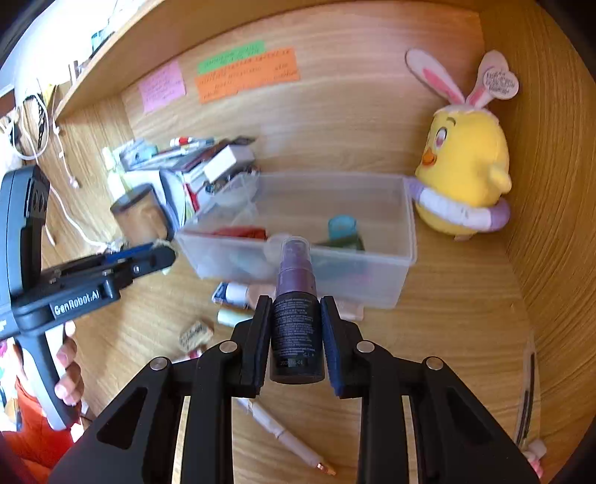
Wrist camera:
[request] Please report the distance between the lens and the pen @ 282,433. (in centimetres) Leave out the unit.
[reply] 14.0
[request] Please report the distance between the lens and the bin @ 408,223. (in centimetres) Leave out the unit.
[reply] 19.8
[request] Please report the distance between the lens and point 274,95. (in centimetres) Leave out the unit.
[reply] 33.4
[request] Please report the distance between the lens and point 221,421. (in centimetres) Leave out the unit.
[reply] 4.6
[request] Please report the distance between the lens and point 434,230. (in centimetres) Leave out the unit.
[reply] 28.4
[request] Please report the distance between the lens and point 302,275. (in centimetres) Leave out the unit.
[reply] 12.5
